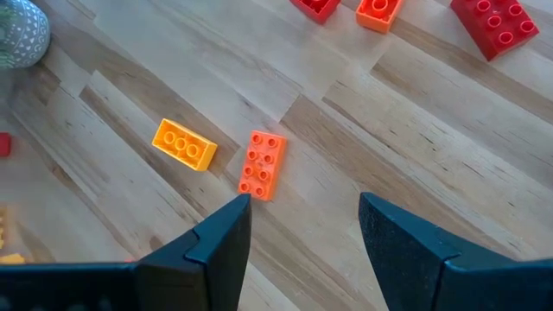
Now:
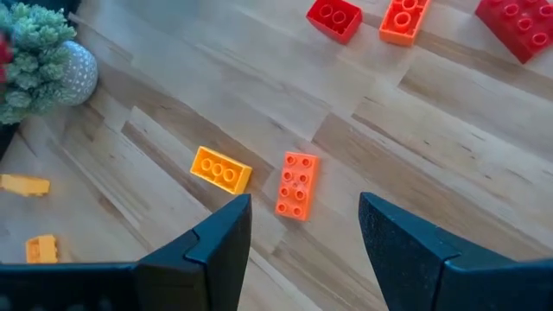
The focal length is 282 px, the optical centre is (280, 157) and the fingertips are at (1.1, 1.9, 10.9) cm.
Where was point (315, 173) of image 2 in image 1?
[281, 154]
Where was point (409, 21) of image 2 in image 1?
[386, 6]
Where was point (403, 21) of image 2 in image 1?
[380, 5]
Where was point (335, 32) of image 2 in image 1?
[312, 10]
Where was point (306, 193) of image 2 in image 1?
[270, 174]
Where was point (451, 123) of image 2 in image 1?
[418, 114]
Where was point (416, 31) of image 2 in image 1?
[391, 18]
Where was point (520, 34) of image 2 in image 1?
[489, 31]
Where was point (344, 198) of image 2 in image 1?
[307, 180]
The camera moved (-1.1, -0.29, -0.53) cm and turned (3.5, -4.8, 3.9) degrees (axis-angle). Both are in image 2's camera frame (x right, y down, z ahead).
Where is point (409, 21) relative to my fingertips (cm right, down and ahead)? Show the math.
Same point in image 1: (386, 6)
Lens distortion: small
Without the rotation = (386, 6) rotated by (-3.5, 4.8, -3.9) degrees = (400, 15)
Disparity in x = 400 - 409 = -9 px, too small to triangulate
Depth ≈ 25.5 cm
Right of the camera ≈ 11.8 cm
Down from the camera ≈ -12.4 cm
Offset = (right, down, depth) - fingertips = (11.8, -12.4, 25.5) - (1.1, 1.9, 10.9) = (10.7, -14.3, 14.6) cm
Between the fingers? no
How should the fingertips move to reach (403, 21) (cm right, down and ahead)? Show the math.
Same point in image 1: (380, 5)
Lens distortion: small
Without the rotation = (380, 5) rotated by (-3.5, 4.8, -3.9) degrees = (394, 15)
Disparity in x = 394 - 403 = -9 px, too small to triangulate
Depth ≈ 26.1 cm
Right of the camera = (x - centre x) · depth / focal length = (403 - 280) · 26.1 / 282 = 11.4 cm
Down from the camera = (y - centre y) · depth / focal length = (21 - 157) · 26.1 / 282 = -12.6 cm
Offset = (right, down, depth) - fingertips = (11.4, -12.6, 26.1) - (1.1, 1.9, 10.9) = (10.3, -14.5, 15.2) cm
Between the fingers? no
